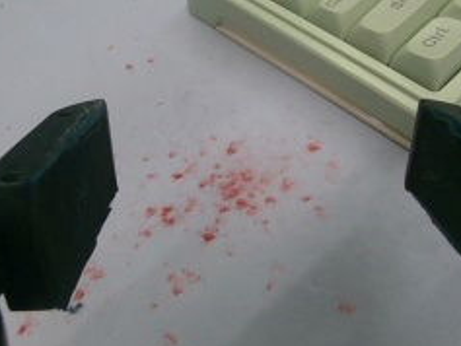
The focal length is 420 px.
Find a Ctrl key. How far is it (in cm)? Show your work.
Pixel: (444, 45)
Edges: (417, 34), (454, 71)
Apparent span = sqrt((454 - 417)^2 + (71 - 34)^2) = 52 px
Physical span ≈ 1.6 cm
Depth = focal length * physical span / apparent span = 420 * 1.6 / 52 = 12.9 cm
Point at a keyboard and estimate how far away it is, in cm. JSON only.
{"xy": [403, 12], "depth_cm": 13.9}
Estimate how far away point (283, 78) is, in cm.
18.0
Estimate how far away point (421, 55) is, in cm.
12.9
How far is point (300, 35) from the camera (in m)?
0.156
